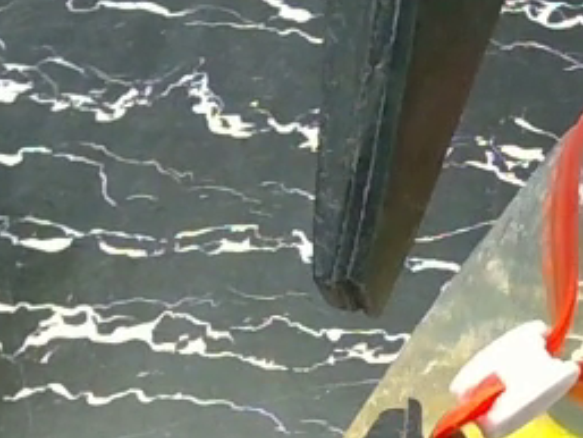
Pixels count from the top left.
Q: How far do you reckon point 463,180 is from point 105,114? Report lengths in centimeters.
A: 21.7 cm.
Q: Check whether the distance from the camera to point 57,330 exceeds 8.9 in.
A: Yes.
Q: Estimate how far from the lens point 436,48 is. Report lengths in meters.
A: 0.135 m.
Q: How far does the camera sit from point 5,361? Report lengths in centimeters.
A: 50.3 cm.
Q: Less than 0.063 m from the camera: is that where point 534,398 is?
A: No.
